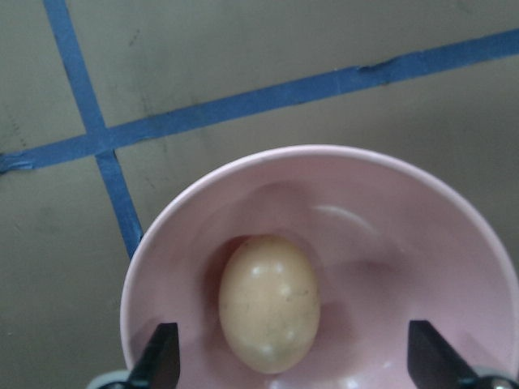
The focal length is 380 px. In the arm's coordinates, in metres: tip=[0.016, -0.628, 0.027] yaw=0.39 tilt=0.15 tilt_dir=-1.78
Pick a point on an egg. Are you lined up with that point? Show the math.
Egg: pixel (268, 302)
Spot straight below the gripper: (290, 330)
Error right in the image ~ -0.009 m
Error up in the image ~ 0.018 m
Image right, in the arm's axes = (cos(yaw), sin(yaw)) = (cos(0.39), sin(0.39)) = (0.925, 0.380)
Image up, in the arm's axes = (-sin(yaw), cos(yaw)) = (-0.380, 0.925)
Move = error right * image right + error up * image up = -0.009 * (0.925, 0.380) + 0.018 * (-0.380, 0.925) = (-0.015, 0.013) m
New position = tip + move = (0.016, -0.628) + (-0.015, 0.013) = (0.001, -0.615) m
Distance to move = sqrt((-0.015)**2 + 0.013**2) = 0.01985 m
Lined up (within 0.02 m)? 0.01985 < 0.02, so yes
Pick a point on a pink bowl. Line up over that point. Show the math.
Pink bowl: pixel (389, 228)
Spot straight below the gripper: (290, 330)
Error right in the image ~ 0.040 m
Error up in the image ~ 0.044 m
Image right, in the arm's axes = (cos(yaw), sin(yaw)) = (cos(0.39), sin(0.39)) = (0.925, 0.380)
Image up, in the arm's axes = (-sin(yaw), cos(yaw)) = (-0.380, 0.925)
Move = error right * image right + error up * image up = 0.040 * (0.925, 0.380) + 0.044 * (-0.380, 0.925) = (0.020, 0.056) m
New position = tip + move = (0.016, -0.628) + (0.020, 0.056) = (0.036, -0.572) m
Distance to move = sqrt(0.020**2 + 0.056**2) = 0.059 m
Lined up to begin with (within 0.02 m)? 0.059 >= 0.02, so no
